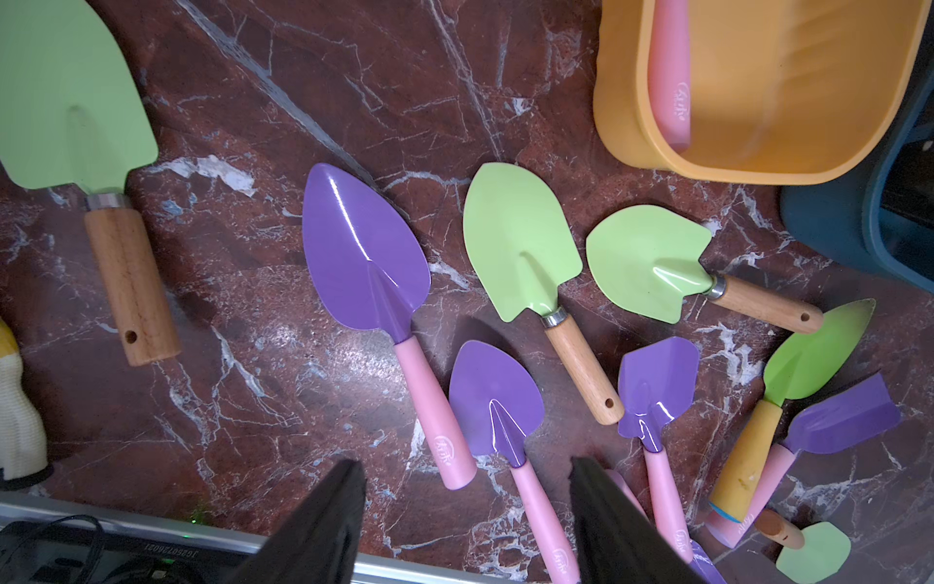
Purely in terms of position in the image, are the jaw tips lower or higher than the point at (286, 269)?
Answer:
Lower.
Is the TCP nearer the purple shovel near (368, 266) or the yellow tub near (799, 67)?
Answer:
The purple shovel.
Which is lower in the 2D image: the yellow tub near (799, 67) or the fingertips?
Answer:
The fingertips.
